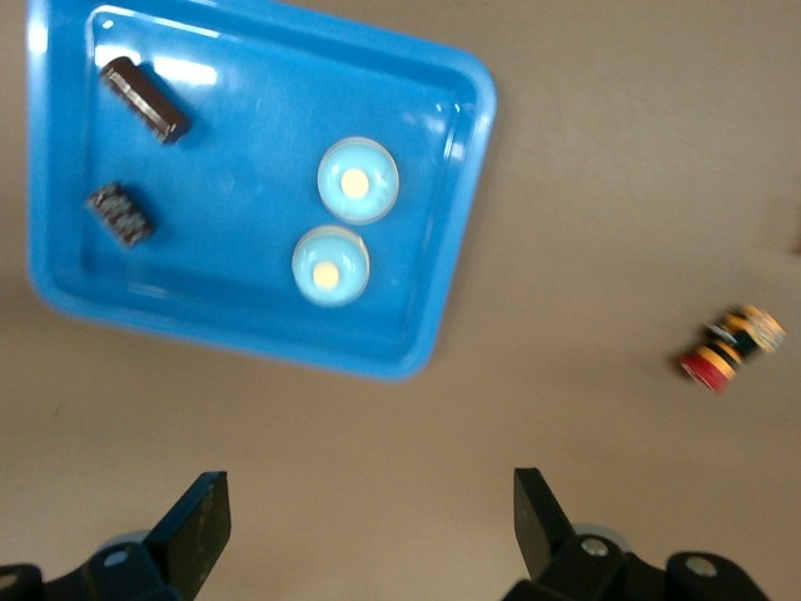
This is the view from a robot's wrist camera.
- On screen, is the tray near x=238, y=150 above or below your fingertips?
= Above.
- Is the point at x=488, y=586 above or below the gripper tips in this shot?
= Below.
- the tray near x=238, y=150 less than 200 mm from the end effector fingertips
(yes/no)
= No.
